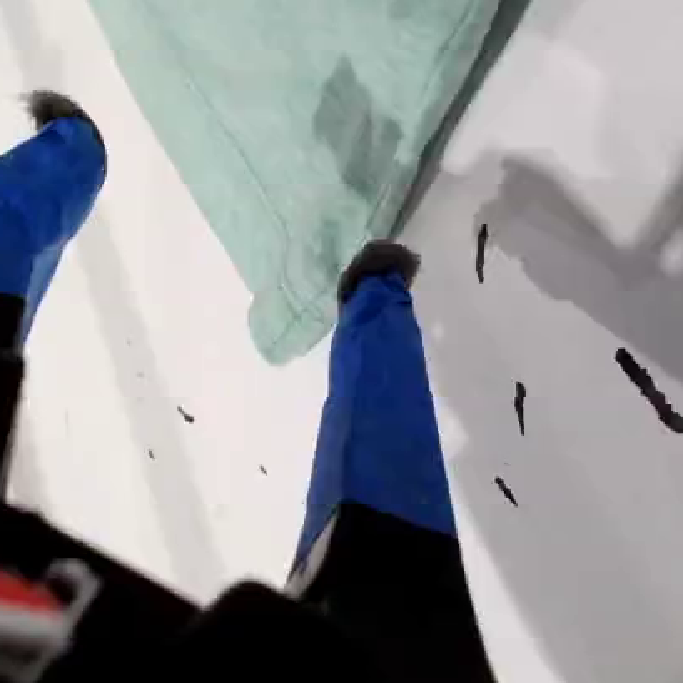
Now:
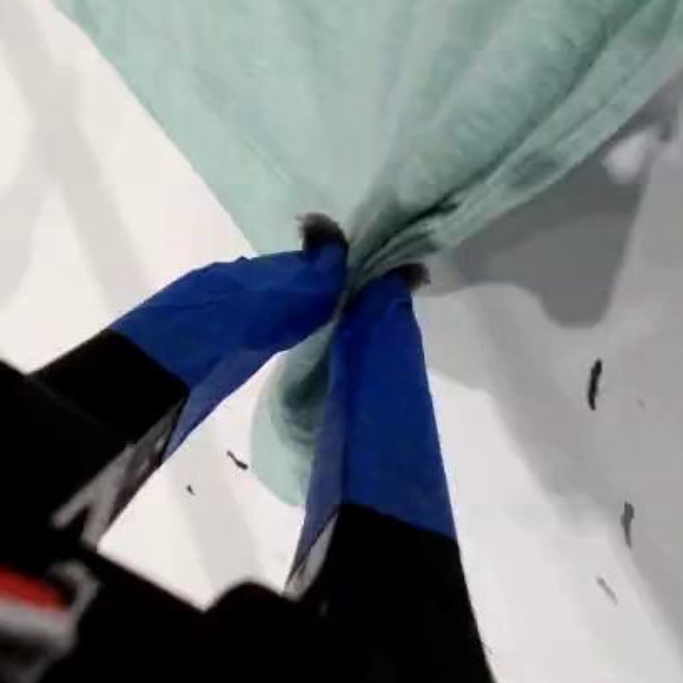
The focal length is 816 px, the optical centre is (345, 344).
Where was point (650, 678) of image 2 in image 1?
[557, 603]
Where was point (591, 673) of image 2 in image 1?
[499, 606]
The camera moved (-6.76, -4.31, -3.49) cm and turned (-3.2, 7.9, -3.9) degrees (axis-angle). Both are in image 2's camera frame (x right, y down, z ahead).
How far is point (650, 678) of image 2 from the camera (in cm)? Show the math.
In image 1: (557, 603)
Lens distortion: small
Corrected for the turn = (557, 603) rotated by (3.2, -7.9, 3.9) degrees = (422, 558)
Disparity in x = 422 - 650 = -228 px
Pixels from centre = 422 - 345 = 77 px
Depth = (focal length * move right - pixels from centre * move ahead) / disparity = (816 * (-6.76) - 77 * (-3.49)) / (-228) = (-5516.16 - (-268.73)) / (-228) = -5247.43 / (-228) = 23.0 cm
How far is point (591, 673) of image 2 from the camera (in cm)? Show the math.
In image 1: (499, 606)
Lens distortion: small
Corrected for the turn = (499, 606) rotated by (3.2, -7.9, 3.9) degrees = (367, 559)
Disparity in x = 367 - 591 = -224 px
Pixels from centre = 367 - 345 = 22 px
Depth = (focal length * move right - pixels from centre * move ahead) / disparity = (816 * (-6.76) - 22 * (-3.49)) / (-224) = (-5516.16 - (-76.78)) / (-224) = -5439.38 / (-224) = 24.3 cm
